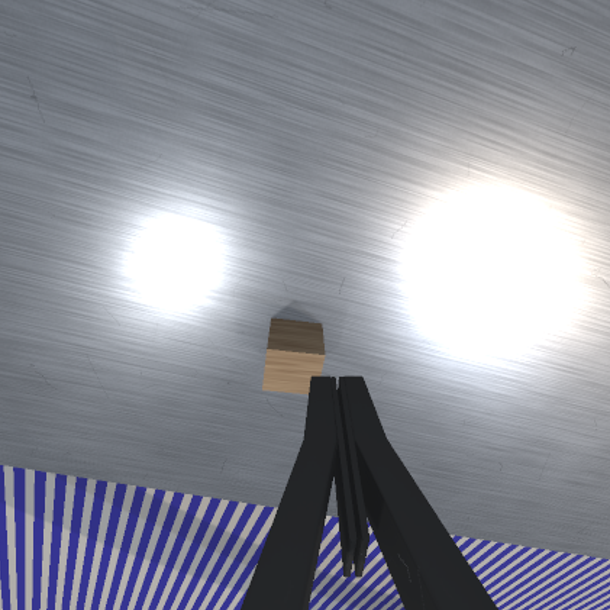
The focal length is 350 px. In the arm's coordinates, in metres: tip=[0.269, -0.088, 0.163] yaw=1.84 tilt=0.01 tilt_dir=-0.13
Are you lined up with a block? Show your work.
Block: at (293, 355)
Where the gripper would land: (322, 279)
Offset right in the image ≈ -0.011 m
Offset up in the image ≈ -0.023 m
Image right, in the arm's axes = (cos(yaw), sin(yaw)) = (cos(1.84), sin(1.84)) = (-0.266, 0.964)
Image up, in the arm's axes = (-sin(yaw), cos(yaw)) = (-0.964, -0.266)
Move = offset right · image right + offset up · image up = -0.011 · (-0.266, 0.964) + (-0.023) · (-0.964, -0.266) = (0.025, -0.004) m
Target = tip + move = (0.269, -0.088) + (0.025, -0.004) = (0.294, -0.092) m
Length of the move = √(0.025² + (-0.004)²) = 0.025 m
Lined up (within 0.02 m)? 0.025 ≥ 0.02, so no
